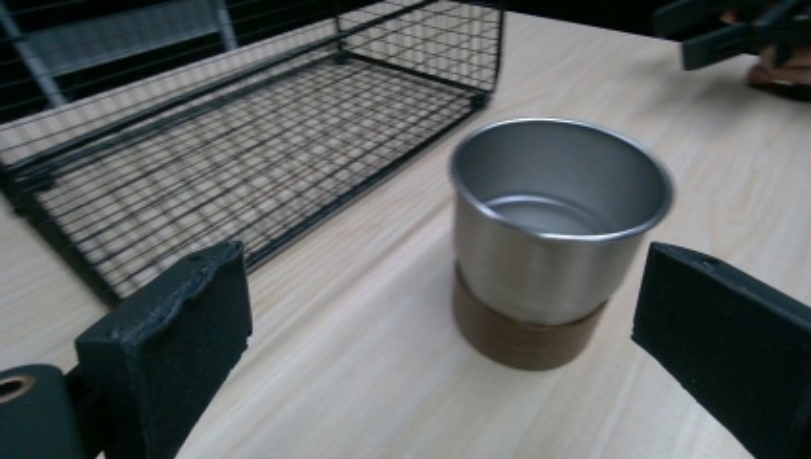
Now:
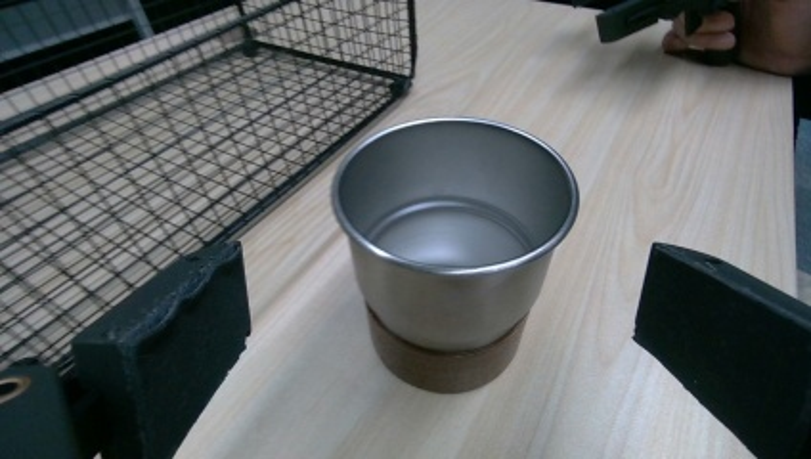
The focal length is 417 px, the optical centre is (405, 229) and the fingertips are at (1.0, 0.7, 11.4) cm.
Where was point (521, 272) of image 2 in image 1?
[608, 250]
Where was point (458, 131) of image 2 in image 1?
[557, 131]
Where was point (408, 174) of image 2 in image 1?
[507, 167]
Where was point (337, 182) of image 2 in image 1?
[455, 160]
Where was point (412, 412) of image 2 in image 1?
[489, 381]
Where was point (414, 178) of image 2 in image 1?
[512, 171]
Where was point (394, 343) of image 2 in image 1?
[483, 312]
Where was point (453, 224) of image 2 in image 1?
[540, 219]
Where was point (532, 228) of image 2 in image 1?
[618, 225]
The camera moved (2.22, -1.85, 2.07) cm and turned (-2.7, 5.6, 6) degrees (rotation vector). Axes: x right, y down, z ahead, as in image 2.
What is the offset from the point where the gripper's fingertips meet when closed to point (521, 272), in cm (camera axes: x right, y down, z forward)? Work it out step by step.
Match in image 1: (608, 250)
Lens distortion: small
Without the rotation = (608, 250) rotated by (2.7, -5.6, -6) degrees = (560, 212)
Parallax in y = 212 - 272 = -60 px
Pixels from centre = 212 - 229 = -17 px
Depth = (focal length * move down - pixels from centre * move ahead) / parallax = (417 * (-1.85) - (-17) * 2.07) / (-60) = (-771.45 - (-35.19)) / (-60) = -736.26 / (-60) = 12.3 cm
Right of the camera = (x - centre x) * depth / focal length = (521 - 405) * 12.3 / 417 = 3.4 cm
Down from the camera = (y - centre y) * depth / focal length = (272 - 229) * 12.3 / 417 = 1.3 cm
Offset = (right, down, depth) - fingertips = (3.4, 1.3, 12.3) - (1.0, 0.7, 11.4) = (2.4, 0.6, 0.9) cm
Between the fingers? maybe
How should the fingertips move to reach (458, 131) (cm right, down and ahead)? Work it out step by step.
Match in image 1: (557, 131)
Lens distortion: small
Without the rotation = (557, 131) rotated by (2.7, -5.6, -6) degrees = (502, 100)
Parallax in x = 502 - 458 = 44 px
Pixels from centre = 502 - 405 = 97 px
Depth = (focal length * move right - pixels from centre * move ahead) / parallax = (417 * 2.22 - 97 * 2.07) / 44 = (925.74 - 200.79) / 44 = 724.95 / 44 = 16.5 cm
Right of the camera = (x - centre x) * depth / focal length = (458 - 405) * 16.5 / 417 = 2.1 cm
Down from the camera = (y - centre y) * depth / focal length = (131 - 229) * 16.5 / 417 = -3.9 cm
Offset = (right, down, depth) - fingertips = (2.1, -3.9, 16.5) - (1.0, 0.7, 11.4) = (1.1, -4.6, 5.1) cm
Between the fingers? no
